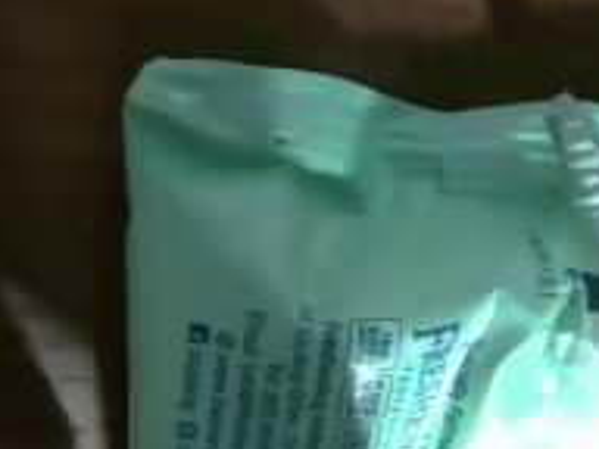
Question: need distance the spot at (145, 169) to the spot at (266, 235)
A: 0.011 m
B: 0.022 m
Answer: A

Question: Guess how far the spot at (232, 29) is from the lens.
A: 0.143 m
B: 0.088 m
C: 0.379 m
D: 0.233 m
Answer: B

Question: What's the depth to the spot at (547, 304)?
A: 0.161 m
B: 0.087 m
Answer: B

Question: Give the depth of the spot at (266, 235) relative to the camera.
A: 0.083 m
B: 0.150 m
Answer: A

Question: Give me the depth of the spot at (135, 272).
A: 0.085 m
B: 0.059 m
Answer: A

